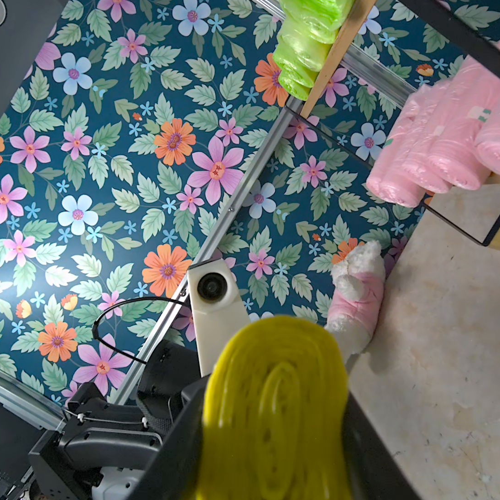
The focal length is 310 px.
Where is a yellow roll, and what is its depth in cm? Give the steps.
Location: (275, 398)
Opposite edges: (203, 412), (343, 412)
Size in pixels = 343 - 203 = 140 px
Real size ≈ 3.5 cm
Depth = focal length * real size / size in pixels = 310 * 3.5 / 140 = 7.8 cm
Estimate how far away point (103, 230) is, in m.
0.678
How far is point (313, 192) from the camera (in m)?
0.741
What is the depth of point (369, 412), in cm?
52.0
